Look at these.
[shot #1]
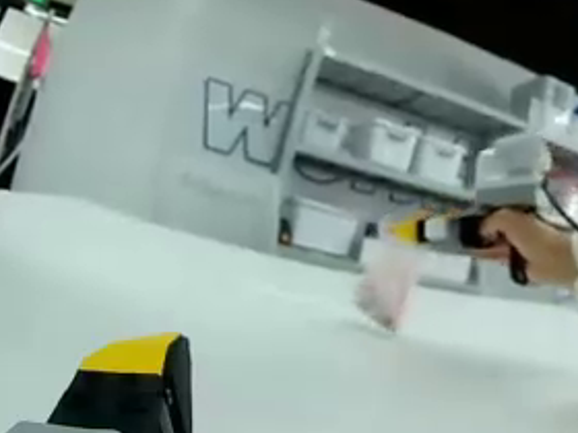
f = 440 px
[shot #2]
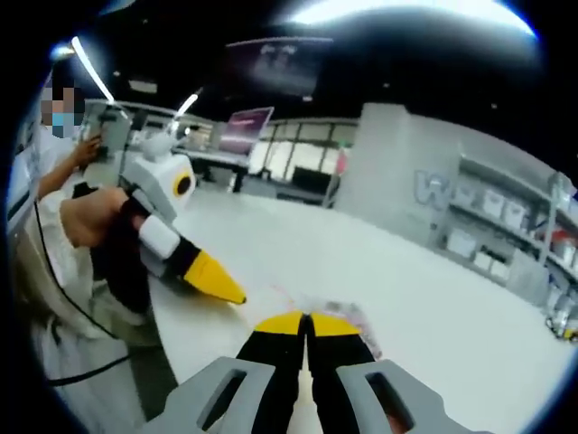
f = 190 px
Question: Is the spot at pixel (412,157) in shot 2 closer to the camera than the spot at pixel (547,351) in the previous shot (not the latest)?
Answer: no

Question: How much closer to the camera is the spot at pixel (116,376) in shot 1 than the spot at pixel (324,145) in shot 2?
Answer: 393.2 centimeters

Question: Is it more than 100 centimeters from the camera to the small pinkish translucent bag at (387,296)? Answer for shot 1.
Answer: no

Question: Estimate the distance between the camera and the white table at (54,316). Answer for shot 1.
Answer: 27.6 centimeters

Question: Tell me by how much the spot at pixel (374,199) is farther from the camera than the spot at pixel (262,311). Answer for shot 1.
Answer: 254.2 centimeters

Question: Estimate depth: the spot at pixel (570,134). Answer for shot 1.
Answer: 272.9 centimeters

